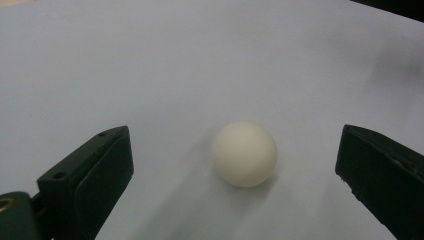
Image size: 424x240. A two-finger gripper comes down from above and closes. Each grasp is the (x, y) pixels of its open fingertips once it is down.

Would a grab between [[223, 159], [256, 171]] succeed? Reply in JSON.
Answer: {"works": false, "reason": "too_narrow"}

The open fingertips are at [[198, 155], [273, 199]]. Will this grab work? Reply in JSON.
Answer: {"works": true}

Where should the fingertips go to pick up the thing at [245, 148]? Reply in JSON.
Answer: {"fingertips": [[197, 147], [285, 184]]}

